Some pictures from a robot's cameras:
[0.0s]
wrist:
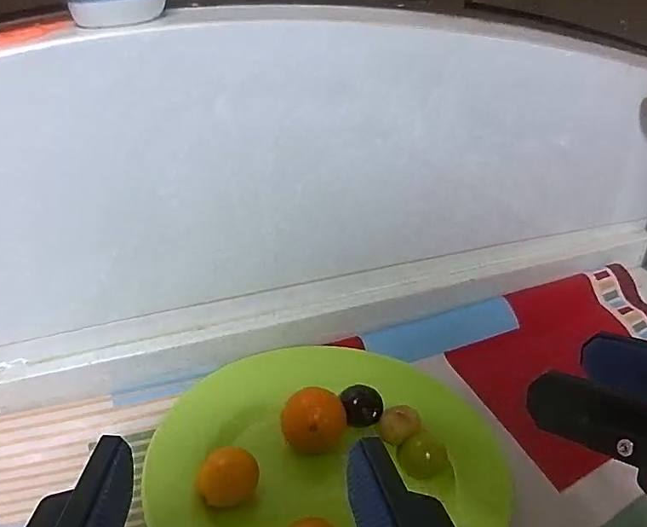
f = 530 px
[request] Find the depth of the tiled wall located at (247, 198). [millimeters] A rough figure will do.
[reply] About 328 millimeters.
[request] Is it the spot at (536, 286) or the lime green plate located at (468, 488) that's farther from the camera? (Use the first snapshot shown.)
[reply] The spot at (536, 286).
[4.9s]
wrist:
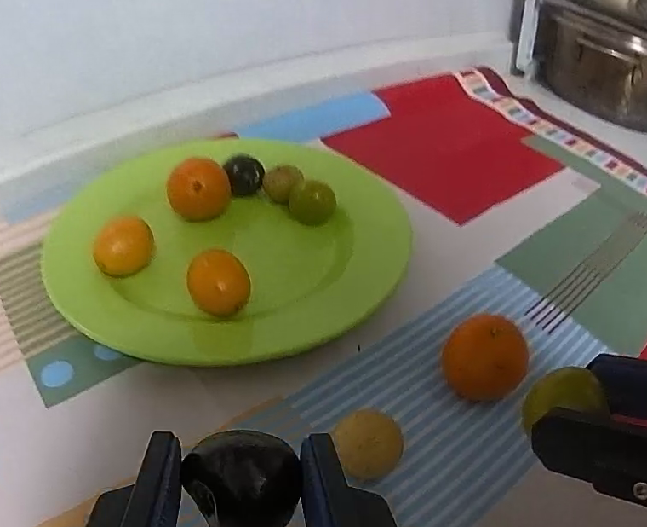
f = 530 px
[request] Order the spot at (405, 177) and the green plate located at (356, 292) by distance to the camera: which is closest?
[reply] The green plate located at (356, 292).
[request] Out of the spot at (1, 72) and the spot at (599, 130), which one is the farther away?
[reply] The spot at (599, 130).
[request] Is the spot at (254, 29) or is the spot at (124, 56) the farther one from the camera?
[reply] The spot at (254, 29).
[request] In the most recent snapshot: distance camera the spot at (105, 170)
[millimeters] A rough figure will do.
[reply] About 355 millimeters.
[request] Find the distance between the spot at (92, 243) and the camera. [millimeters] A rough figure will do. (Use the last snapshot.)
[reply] About 293 millimeters.
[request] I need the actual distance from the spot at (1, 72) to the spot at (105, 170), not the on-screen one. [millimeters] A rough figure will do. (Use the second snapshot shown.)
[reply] About 108 millimeters.
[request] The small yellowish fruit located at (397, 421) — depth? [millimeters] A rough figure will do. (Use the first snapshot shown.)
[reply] About 314 millimeters.
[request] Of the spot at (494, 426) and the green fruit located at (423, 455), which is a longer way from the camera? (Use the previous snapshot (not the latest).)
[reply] The spot at (494, 426).
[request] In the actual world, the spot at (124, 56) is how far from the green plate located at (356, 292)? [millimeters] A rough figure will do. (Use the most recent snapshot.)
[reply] About 237 millimeters.
